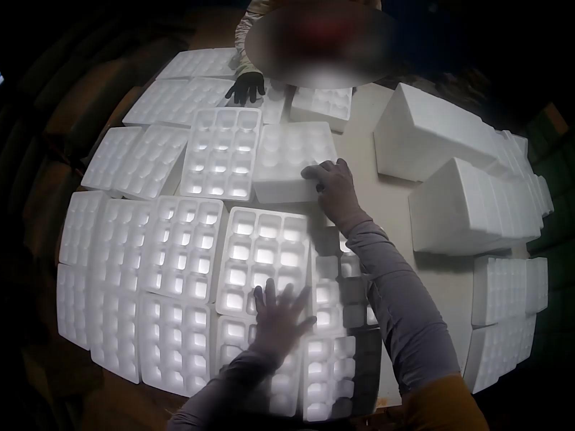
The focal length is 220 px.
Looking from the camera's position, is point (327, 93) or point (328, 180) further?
point (327, 93)

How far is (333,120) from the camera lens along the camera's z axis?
63.7 centimetres

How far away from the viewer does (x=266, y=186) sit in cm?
46.5

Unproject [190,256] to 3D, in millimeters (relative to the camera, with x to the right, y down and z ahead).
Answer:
(-216, 90, 452)

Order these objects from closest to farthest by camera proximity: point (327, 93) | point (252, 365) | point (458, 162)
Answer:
point (252, 365) → point (458, 162) → point (327, 93)

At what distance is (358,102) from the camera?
2.494 ft

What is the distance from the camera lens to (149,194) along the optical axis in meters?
0.490

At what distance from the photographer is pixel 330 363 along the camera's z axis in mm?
394

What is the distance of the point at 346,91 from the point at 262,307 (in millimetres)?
700

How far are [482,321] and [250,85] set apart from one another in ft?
3.410

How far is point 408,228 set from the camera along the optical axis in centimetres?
59.2

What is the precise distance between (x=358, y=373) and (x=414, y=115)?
24.35 inches

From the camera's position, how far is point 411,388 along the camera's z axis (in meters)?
0.176

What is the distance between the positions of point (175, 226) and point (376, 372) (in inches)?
23.16

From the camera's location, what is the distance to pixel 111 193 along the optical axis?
485 mm

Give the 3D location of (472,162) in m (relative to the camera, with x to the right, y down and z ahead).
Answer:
(0.475, -0.141, 0.405)

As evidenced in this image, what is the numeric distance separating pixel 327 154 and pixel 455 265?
1.832 ft

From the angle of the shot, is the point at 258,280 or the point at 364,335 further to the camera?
the point at 258,280

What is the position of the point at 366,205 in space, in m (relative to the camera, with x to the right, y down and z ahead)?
(0.232, -0.029, 0.624)

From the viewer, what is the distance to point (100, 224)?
44.9 cm

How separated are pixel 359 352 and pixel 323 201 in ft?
1.110

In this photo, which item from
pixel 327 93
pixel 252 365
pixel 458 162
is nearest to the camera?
pixel 252 365
